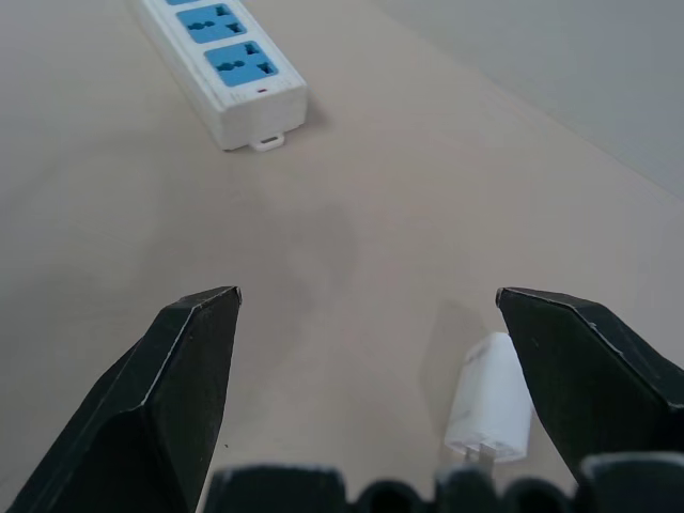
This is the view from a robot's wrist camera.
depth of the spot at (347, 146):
28.5 centimeters.
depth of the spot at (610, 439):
6.6 centimeters.
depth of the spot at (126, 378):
6.2 centimeters.
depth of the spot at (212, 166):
25.5 centimeters.
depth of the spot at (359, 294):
23.1 centimeters.
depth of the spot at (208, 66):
24.5 centimeters.
